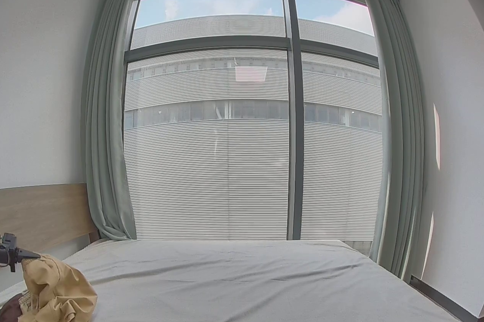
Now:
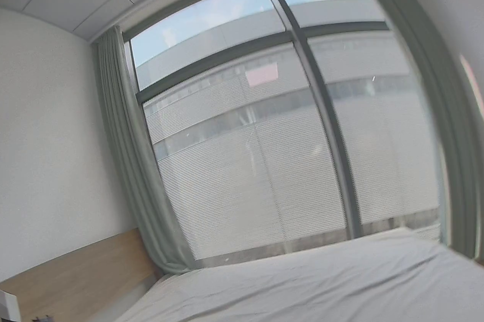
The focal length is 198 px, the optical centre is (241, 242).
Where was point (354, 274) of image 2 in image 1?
[283, 265]
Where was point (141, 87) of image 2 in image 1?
[132, 47]
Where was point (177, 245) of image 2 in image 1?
[120, 210]
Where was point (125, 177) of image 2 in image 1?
[88, 129]
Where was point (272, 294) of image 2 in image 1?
[204, 268]
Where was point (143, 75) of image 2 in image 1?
[138, 38]
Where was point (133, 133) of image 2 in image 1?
[110, 87]
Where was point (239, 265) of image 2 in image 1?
[178, 242]
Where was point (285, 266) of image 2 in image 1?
[221, 249]
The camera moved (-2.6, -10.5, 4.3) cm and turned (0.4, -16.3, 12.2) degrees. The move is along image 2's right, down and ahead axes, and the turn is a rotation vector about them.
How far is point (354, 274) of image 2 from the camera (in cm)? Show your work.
In image 1: (283, 265)
Lens distortion: too large to triangulate
Estimated depth ≈ 85.2 cm
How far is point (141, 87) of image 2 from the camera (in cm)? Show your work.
In image 1: (132, 47)
Lens distortion: too large to triangulate
Estimated depth ≈ 144.2 cm
